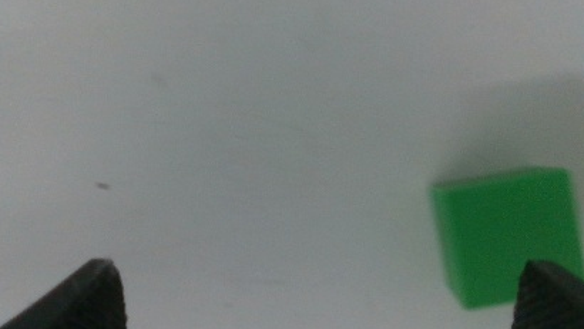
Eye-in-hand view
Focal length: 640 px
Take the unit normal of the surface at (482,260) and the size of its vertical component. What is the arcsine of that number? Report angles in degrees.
86

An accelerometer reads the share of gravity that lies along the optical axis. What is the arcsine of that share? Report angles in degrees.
85

